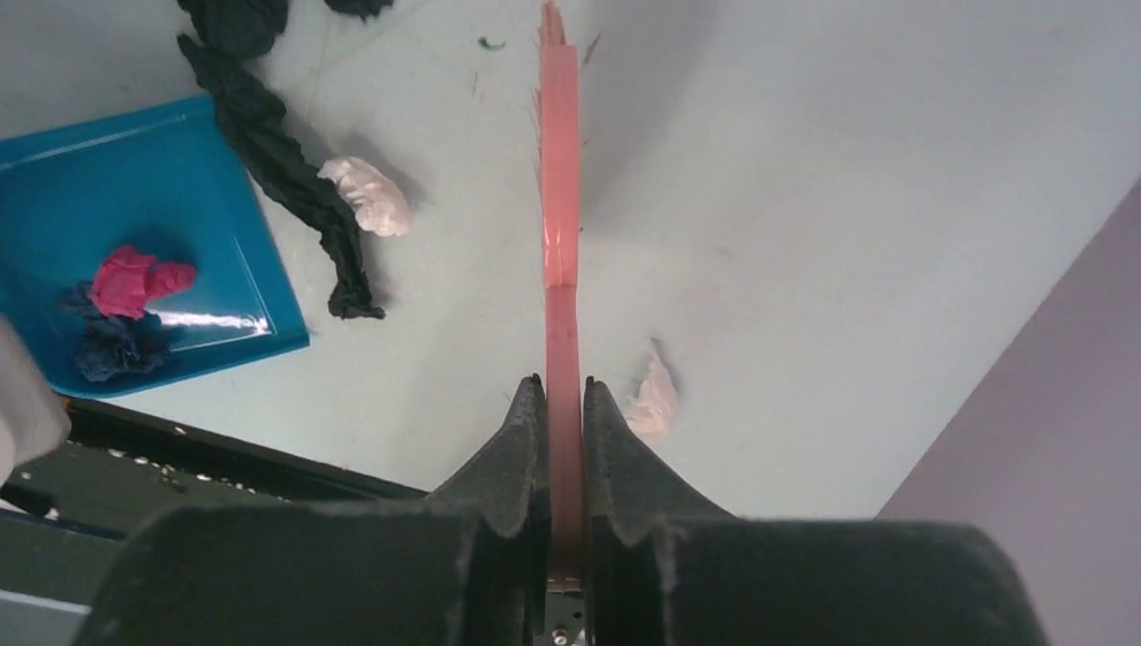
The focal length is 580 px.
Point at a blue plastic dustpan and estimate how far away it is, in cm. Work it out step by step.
Position in the image: (132, 178)
Edge pixels: (104, 119), (168, 382)
Span in the image = √((168 − 104)² + (382 − 119)²) = 271 px
True span ≈ 13.2 cm
Depth = focal length × true span ÷ span in the image = 580 × 13.2 ÷ 271 = 28.3 cm
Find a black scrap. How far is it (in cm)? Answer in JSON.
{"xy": [248, 106], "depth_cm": 25.7}
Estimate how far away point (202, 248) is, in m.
0.28
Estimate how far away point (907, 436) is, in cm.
38.9
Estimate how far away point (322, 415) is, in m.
0.33
